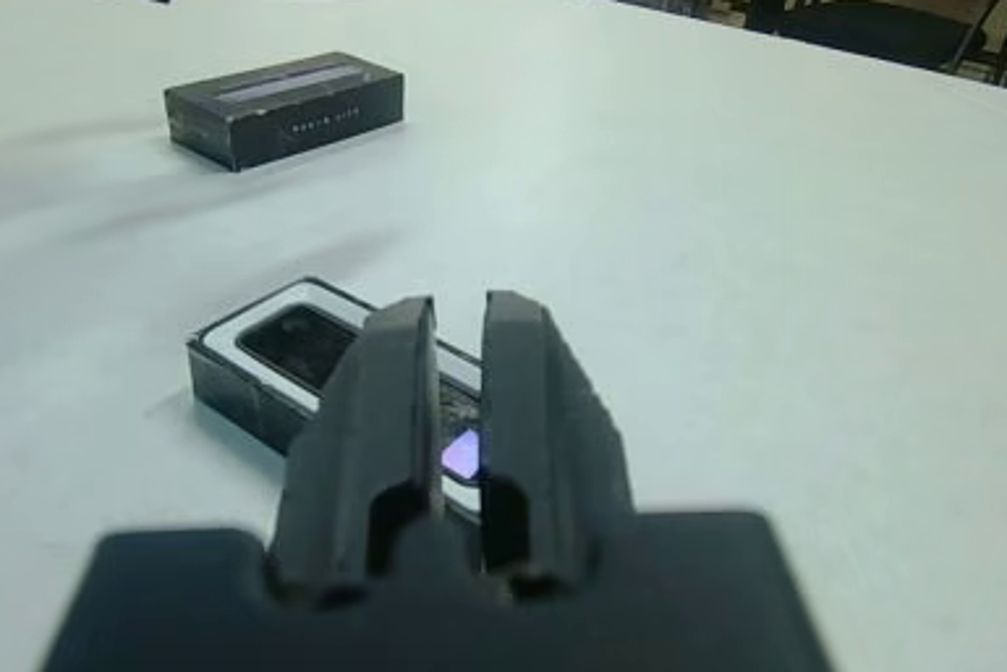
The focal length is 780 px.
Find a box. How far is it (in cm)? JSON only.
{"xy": [247, 118], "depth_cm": 36.7}
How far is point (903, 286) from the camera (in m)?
0.32
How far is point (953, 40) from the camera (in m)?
2.21
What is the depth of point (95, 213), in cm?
32.4
